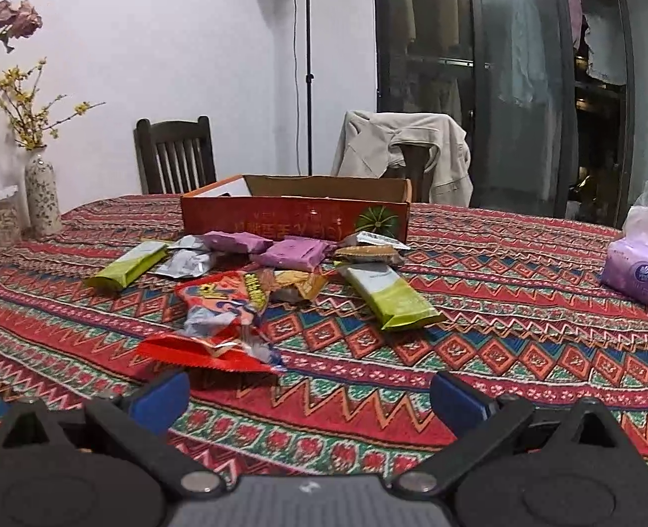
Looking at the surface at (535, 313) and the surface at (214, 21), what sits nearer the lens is the surface at (535, 313).
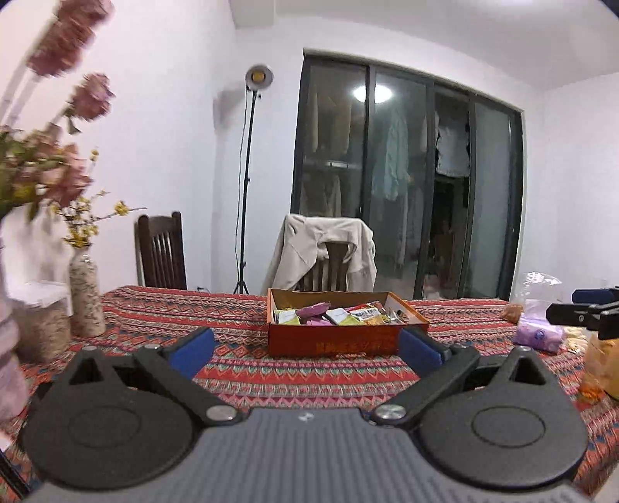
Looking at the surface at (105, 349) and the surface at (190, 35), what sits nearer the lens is the surface at (105, 349).
